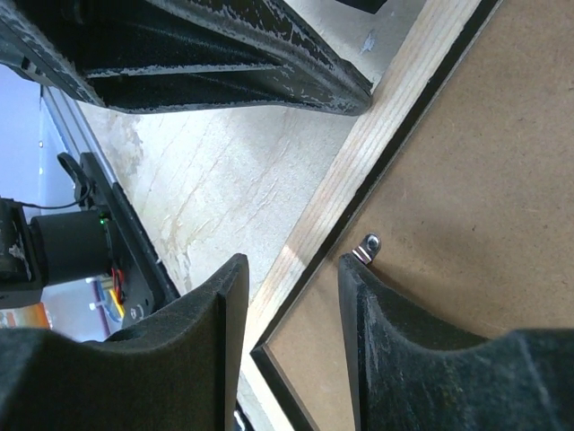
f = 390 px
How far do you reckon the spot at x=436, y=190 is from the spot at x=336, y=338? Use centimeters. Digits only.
7.8
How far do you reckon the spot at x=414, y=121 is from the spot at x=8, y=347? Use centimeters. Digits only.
11.7
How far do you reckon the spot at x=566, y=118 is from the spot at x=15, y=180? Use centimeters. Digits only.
69.7
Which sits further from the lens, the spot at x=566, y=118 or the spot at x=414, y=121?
spot at x=414, y=121
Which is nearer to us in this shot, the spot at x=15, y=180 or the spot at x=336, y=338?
spot at x=336, y=338
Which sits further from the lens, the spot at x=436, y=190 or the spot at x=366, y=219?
spot at x=366, y=219
